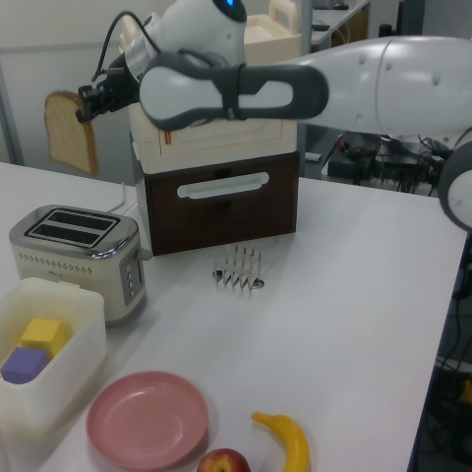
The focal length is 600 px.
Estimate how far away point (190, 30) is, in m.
0.814
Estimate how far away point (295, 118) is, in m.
0.700
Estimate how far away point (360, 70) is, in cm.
66.0
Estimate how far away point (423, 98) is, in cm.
62.6
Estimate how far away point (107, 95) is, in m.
0.971
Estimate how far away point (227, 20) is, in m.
0.793
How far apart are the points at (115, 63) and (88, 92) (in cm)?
6.4
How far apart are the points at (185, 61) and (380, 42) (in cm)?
23.5
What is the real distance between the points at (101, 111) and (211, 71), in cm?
35.2
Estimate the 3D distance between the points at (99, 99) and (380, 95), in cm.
47.9
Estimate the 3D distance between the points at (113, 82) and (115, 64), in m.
0.027
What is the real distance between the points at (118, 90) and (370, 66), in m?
0.415
